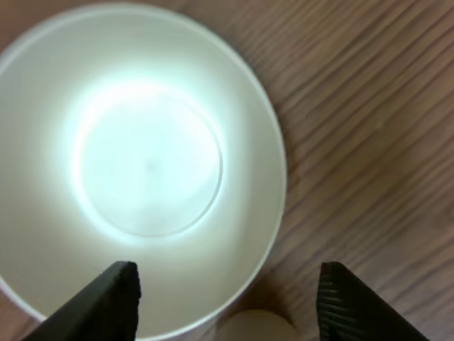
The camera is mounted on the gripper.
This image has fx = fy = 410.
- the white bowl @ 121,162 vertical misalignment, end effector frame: down by 5.5 centimetres
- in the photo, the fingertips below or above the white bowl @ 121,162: below
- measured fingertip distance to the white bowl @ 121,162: 18.3 centimetres
